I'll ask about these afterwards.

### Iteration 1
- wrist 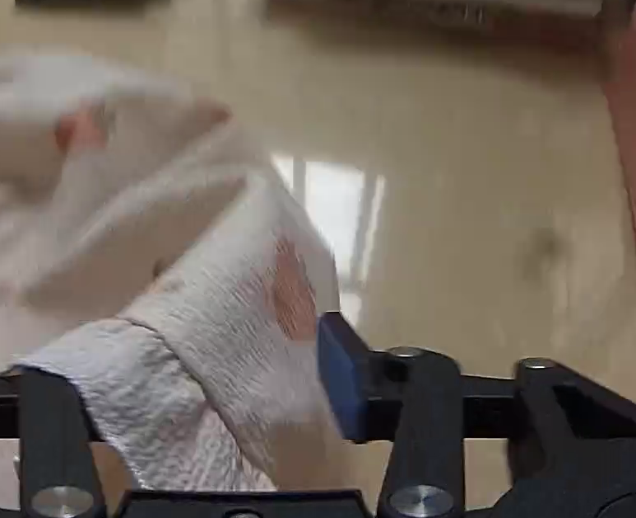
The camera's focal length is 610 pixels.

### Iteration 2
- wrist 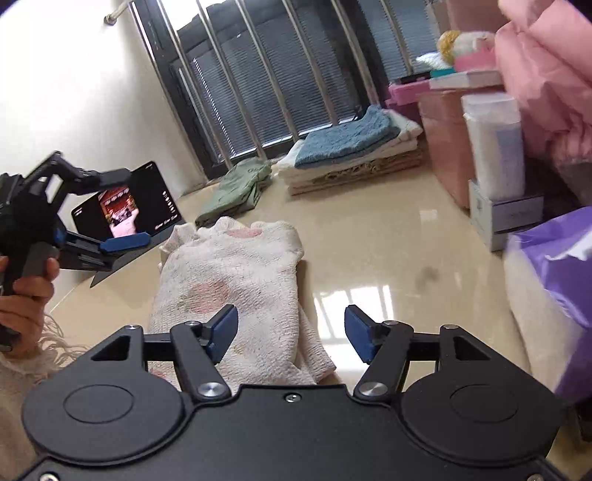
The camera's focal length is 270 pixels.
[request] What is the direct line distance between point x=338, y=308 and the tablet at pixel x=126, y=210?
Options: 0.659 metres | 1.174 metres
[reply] 0.659 metres
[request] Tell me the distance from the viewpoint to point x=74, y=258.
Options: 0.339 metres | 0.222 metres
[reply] 0.222 metres
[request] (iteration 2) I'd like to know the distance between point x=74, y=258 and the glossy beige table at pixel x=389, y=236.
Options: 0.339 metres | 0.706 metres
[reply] 0.339 metres
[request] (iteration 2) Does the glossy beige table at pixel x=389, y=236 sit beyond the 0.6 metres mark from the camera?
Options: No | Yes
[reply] No
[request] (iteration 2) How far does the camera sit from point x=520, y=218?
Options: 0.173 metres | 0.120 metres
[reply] 0.173 metres
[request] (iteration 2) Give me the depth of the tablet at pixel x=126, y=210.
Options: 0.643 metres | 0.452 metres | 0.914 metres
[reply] 0.643 metres
